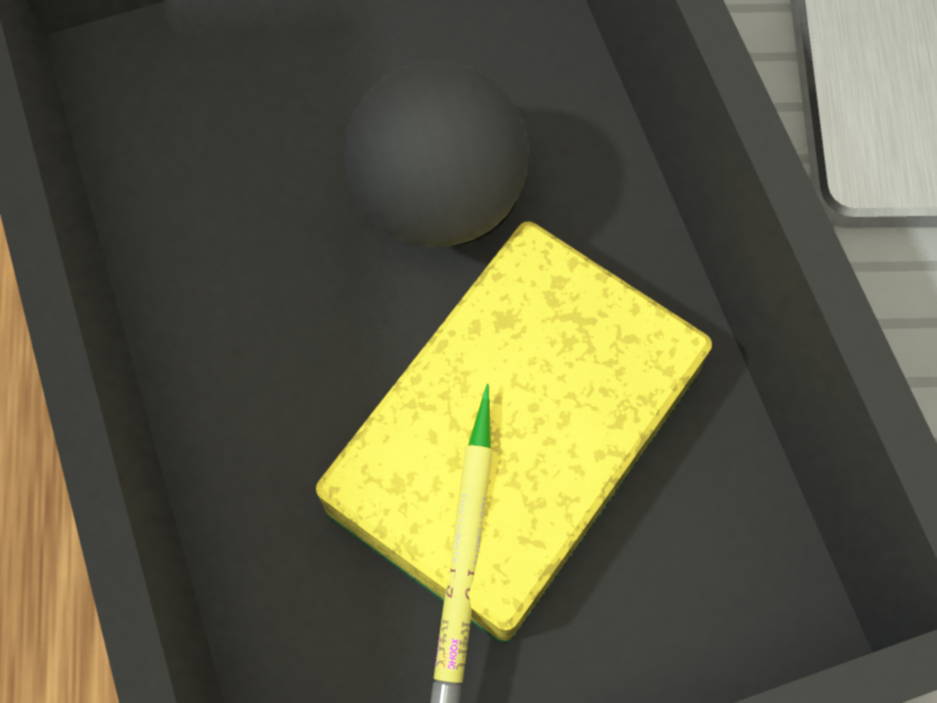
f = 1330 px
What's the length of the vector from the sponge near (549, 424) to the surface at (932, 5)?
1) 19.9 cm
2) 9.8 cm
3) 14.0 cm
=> 1
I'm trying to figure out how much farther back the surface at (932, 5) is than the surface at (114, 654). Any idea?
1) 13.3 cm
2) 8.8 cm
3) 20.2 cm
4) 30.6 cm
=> 1
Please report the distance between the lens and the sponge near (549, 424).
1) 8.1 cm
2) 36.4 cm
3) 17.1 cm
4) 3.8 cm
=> 2
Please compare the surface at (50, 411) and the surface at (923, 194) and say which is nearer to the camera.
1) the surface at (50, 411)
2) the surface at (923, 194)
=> 1
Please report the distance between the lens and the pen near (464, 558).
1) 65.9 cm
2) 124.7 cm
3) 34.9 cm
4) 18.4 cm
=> 3
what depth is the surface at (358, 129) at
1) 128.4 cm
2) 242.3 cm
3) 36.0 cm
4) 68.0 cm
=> 3
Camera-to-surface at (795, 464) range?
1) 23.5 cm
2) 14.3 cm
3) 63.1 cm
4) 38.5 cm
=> 4
